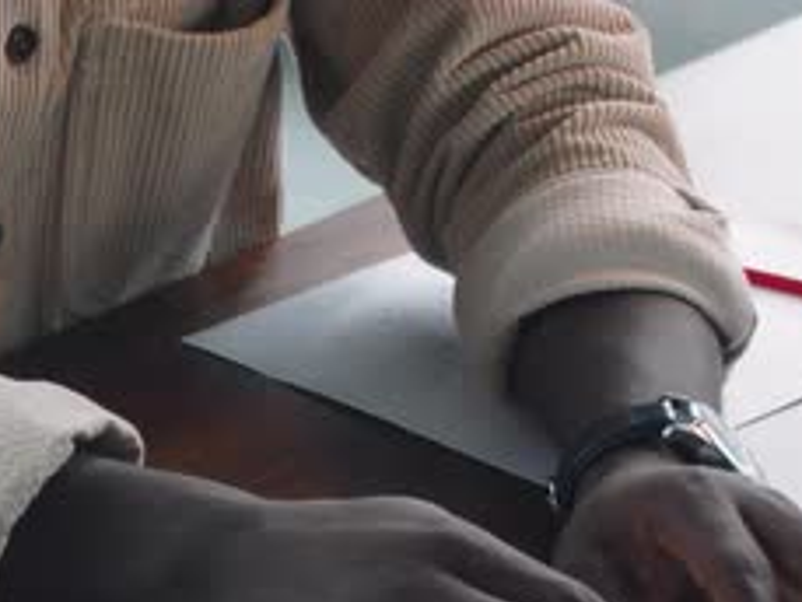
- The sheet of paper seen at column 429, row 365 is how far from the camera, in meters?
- 1.571 m
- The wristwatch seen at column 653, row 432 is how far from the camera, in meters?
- 1.417 m
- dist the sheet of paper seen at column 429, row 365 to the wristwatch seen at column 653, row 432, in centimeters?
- 17.3 cm
